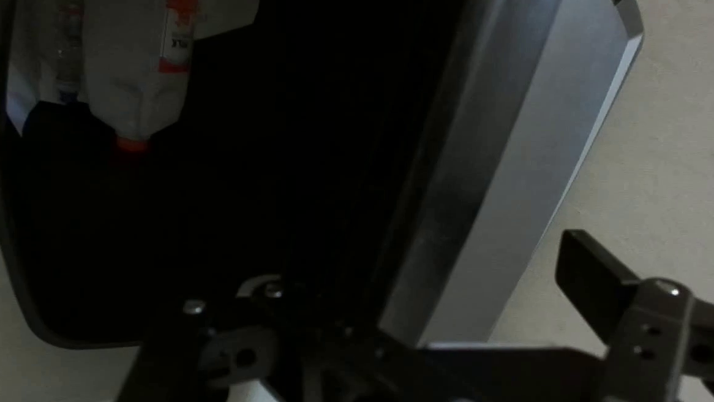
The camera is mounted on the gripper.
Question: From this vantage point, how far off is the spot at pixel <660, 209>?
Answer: 19.9 in

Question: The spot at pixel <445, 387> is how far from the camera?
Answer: 2.9 in

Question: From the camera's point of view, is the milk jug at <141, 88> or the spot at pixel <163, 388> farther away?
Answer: the milk jug at <141, 88>

